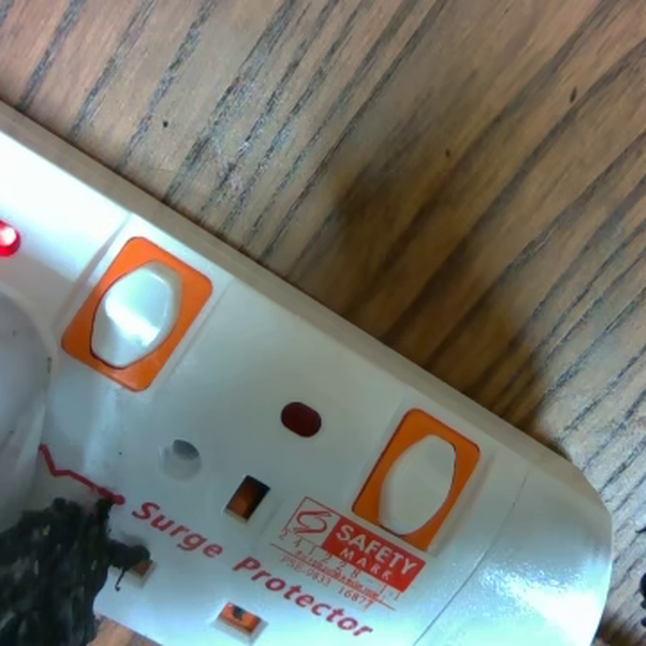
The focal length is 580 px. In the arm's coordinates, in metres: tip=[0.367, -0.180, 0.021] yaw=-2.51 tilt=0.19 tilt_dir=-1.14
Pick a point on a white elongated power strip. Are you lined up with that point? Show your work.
White elongated power strip: pixel (352, 514)
Spot straight below the gripper: (378, 510)
Gap right in the image ≈ -0.005 m
Gap up in the image ≈ 0.000 m
Image right, in the arm's axes = (cos(yaw), sin(yaw)) = (cos(-2.51), sin(-2.51)) = (-0.807, -0.590)
Image up, in the arm's axes = (-sin(yaw), cos(yaw)) = (0.590, -0.807)
Move = gap right * image right + gap up * image up = -0.005 * (-0.807, -0.590) + 0.000 * (0.590, -0.807) = (0.004, 0.003) m
Goal = tip + move = (0.367, -0.180) + (0.004, 0.003) = (0.371, -0.177) m
Distance to move = sqrt(0.004^2 + 0.003^2) = 0.005 m
Lined up (within 0.02 m)? 0.005 < 0.02, so yes
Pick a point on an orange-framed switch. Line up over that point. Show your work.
Orange-framed switch: pixel (153, 280)
Spot straight below the gripper: (378, 510)
Gap right in the image ≈ -0.038 m
Gap up in the image ≈ 0.040 m
Image right, in the arm's axes = (cos(yaw), sin(yaw)) = (cos(-2.51), sin(-2.51)) = (-0.807, -0.590)
Image up, in the arm's axes = (-sin(yaw), cos(yaw)) = (0.590, -0.807)
Move = gap right * image right + gap up * image up = -0.038 * (-0.807, -0.590) + 0.040 * (0.590, -0.807) = (0.054, -0.010) m
Goal = tip + move = (0.367, -0.180) + (0.054, -0.010) = (0.421, -0.190) m
Distance to move = sqrt(0.054^2 + (-0.010)^2) = 0.055 m
Lined up to begin with (within 0.02 m)? 0.055 >= 0.02, so no
